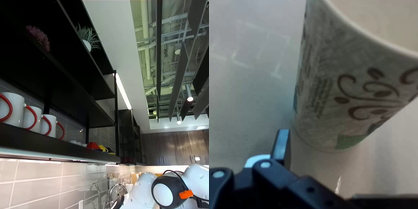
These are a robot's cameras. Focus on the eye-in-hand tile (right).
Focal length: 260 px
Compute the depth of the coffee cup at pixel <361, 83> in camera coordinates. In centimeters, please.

I'd say 10.9 cm.

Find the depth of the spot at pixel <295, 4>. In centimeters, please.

It's roughly 28.1 cm from the lens.

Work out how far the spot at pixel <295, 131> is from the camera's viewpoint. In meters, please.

0.197 m.

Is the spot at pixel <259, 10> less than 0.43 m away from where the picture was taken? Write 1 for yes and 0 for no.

1

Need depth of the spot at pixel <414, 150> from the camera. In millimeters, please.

The camera is 213 mm from the spot at pixel <414, 150>.

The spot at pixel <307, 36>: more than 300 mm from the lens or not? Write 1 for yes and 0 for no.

0

